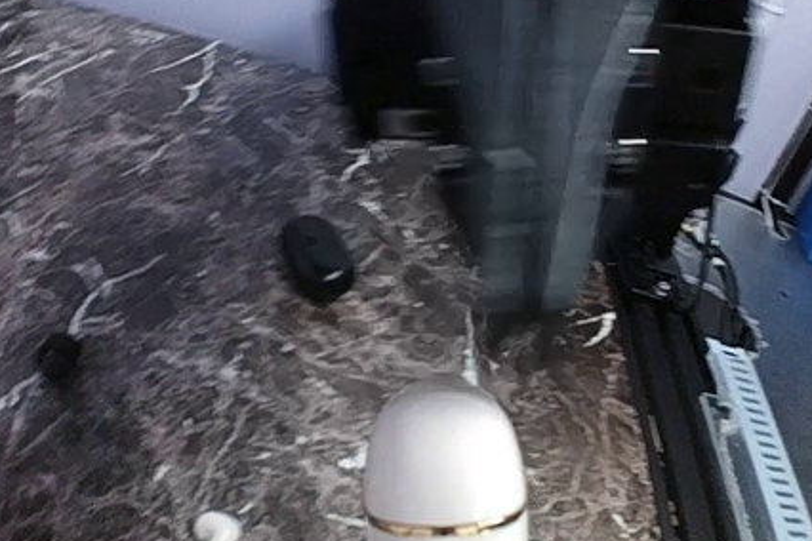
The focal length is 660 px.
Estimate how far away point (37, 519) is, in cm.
21.5
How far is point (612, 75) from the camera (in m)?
0.10
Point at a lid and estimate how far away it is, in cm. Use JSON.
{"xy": [445, 461], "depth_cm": 7.7}
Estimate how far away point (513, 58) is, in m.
0.10
